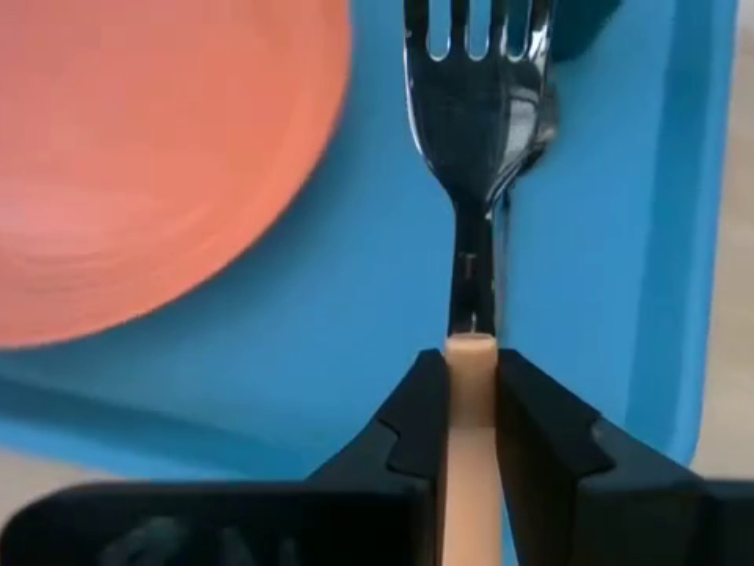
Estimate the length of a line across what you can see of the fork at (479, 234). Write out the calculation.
True size ≈ 5.8 cm
Endpoints: (479, 57), (479, 332)
Size in pixels = 332 - 57 = 275 px
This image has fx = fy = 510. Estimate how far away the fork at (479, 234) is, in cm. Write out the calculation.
Distance from the camera = focal length · true size / size in pixels = 510 · 5.8 / 275 = 10.8 cm
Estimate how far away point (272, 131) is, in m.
0.24
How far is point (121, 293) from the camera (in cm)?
20.2
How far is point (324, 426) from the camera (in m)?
0.21
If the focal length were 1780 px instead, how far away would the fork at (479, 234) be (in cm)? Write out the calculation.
Distance from the camera = focal length · true size / size in pixels = 1780 · 5.8 / 275 = 37.5 cm
